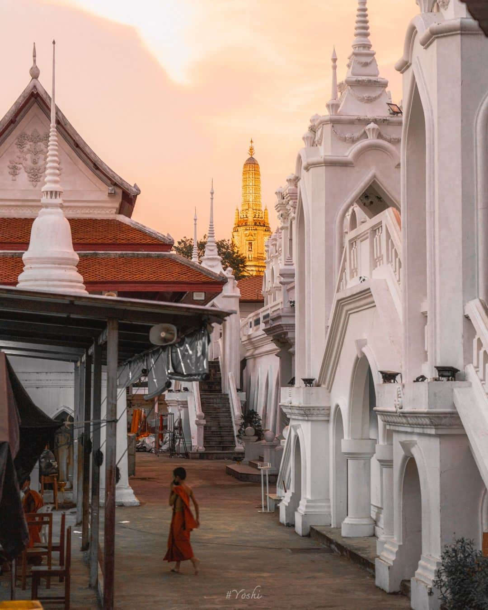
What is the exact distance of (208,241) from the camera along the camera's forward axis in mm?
45031

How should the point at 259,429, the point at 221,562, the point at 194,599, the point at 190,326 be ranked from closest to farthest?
the point at 190,326 < the point at 194,599 < the point at 221,562 < the point at 259,429

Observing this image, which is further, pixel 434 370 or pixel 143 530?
pixel 143 530

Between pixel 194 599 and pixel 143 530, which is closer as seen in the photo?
pixel 194 599

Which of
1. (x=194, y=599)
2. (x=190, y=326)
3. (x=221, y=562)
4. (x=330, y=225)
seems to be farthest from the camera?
(x=330, y=225)

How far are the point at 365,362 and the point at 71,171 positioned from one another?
12794 mm

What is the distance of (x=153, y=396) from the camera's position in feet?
33.4

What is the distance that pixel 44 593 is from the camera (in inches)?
428

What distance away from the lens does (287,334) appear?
25.7 metres

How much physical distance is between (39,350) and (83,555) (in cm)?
287

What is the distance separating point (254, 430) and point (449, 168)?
77.7 ft

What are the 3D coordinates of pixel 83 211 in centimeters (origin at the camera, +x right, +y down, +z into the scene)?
(-395, -231, 2491)

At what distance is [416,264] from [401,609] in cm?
355

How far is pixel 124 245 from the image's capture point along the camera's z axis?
77.2 feet

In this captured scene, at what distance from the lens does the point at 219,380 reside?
1651 inches

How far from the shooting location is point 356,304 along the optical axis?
14.2m

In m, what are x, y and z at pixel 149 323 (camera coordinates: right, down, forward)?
(-0.84, 0.16, 9.02)

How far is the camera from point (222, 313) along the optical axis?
8.34 m

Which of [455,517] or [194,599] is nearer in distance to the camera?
[455,517]

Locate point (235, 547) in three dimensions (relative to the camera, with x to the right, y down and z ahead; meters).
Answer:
(-0.13, 3.60, 15.02)

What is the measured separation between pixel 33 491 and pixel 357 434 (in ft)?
15.5

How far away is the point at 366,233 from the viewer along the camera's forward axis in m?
13.9

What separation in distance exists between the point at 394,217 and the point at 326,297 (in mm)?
4124
